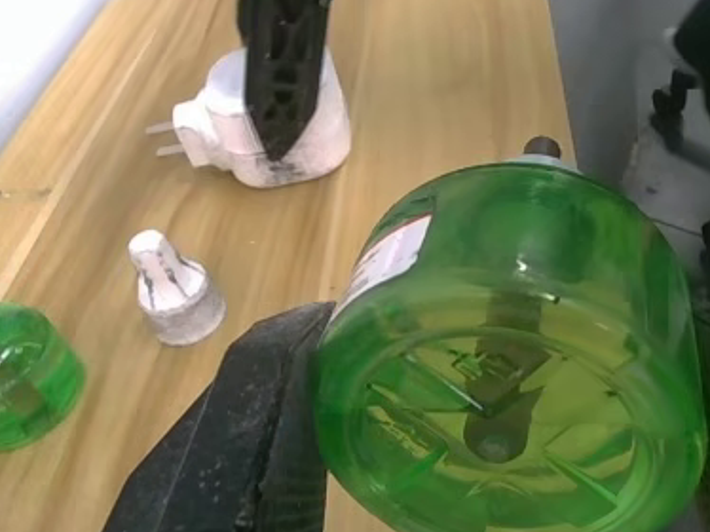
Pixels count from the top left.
distance from camera to the surface at (x=335, y=82)?

32.2 centimeters

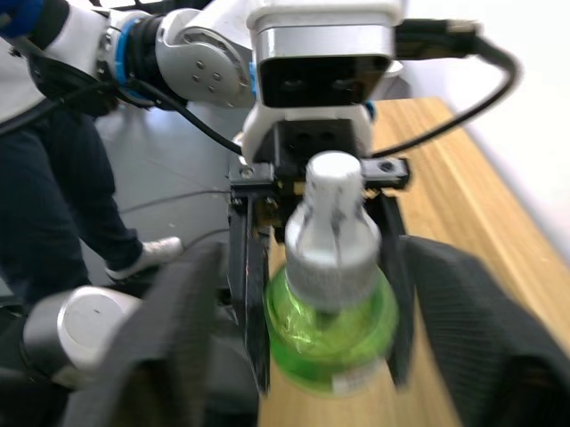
distance from camera to the surface at (x=157, y=290)?

7.6 centimeters

